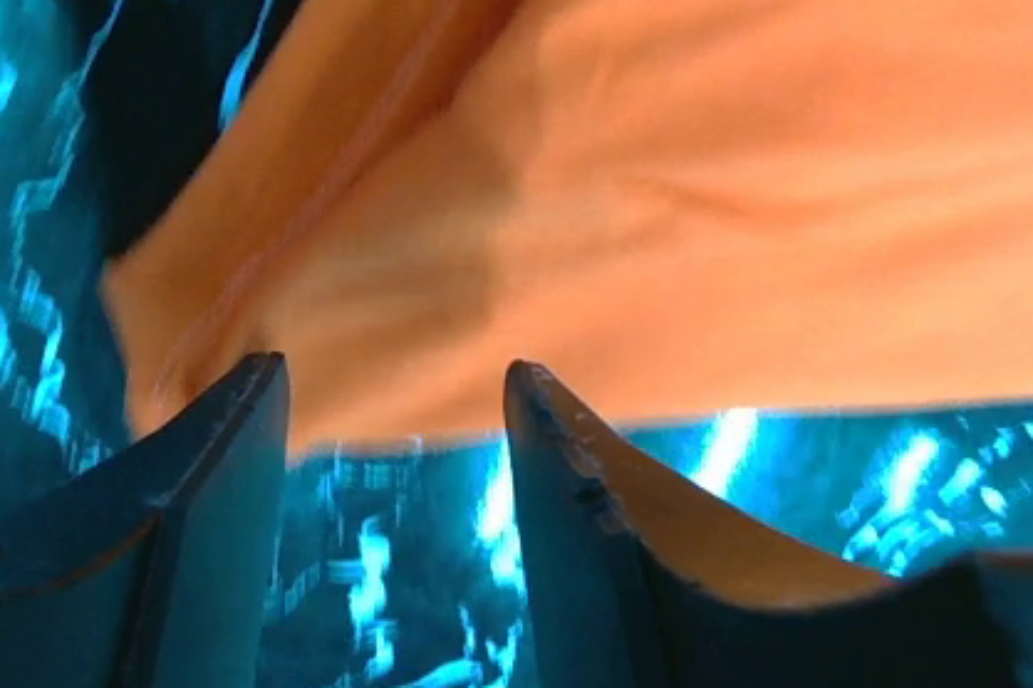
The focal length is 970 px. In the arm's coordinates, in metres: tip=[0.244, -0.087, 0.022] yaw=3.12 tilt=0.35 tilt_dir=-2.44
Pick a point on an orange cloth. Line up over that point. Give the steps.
Orange cloth: pixel (736, 63)
Going straight down, the gripper lands at: (384, 354)
Gap right in the image ≈ 0.049 m
Gap up in the image ≈ 0.048 m
Image right, in the arm's axes = (cos(yaw), sin(yaw)) = (cos(3.12), sin(3.12)) = (-1.000, 0.022)
Image up, in the arm's axes = (-sin(yaw), cos(yaw)) = (-0.022, -1.000)
Move = gap right × image right + gap up × image up = 0.049 × (-1.000, 0.022) + 0.048 × (-0.022, -1.000) = (-0.050, -0.047) m
Target = tip + move = (0.244, -0.087) + (-0.050, -0.047) = (0.194, -0.134) m
Distance to move = √((-0.050)² + (-0.047)²) = 0.069 m
Lined up to begin with (within 0.02 m)? 0.069 ≥ 0.02, so no
